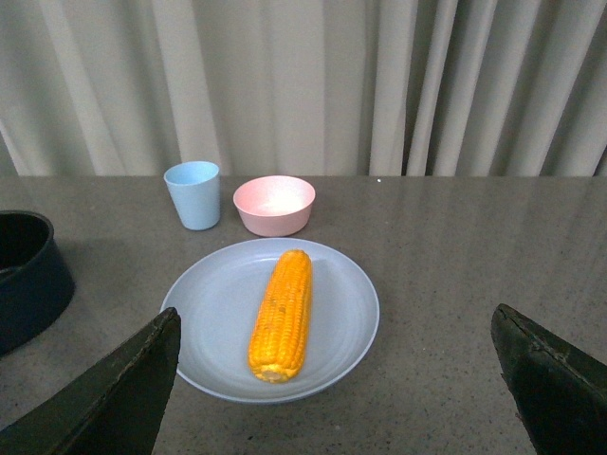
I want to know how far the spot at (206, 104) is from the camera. about 0.640 m
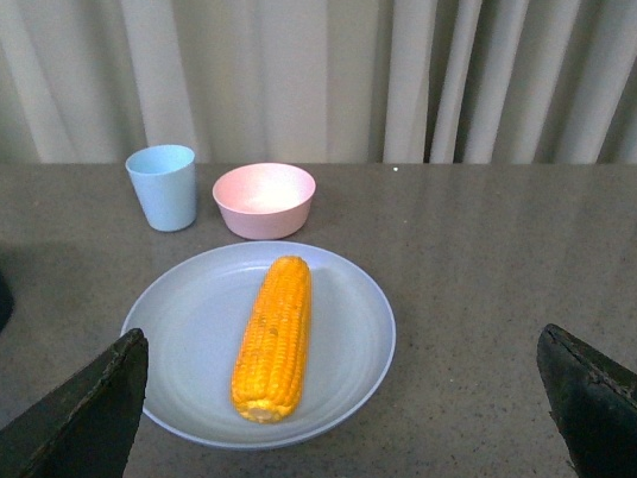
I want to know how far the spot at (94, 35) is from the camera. about 0.621 m
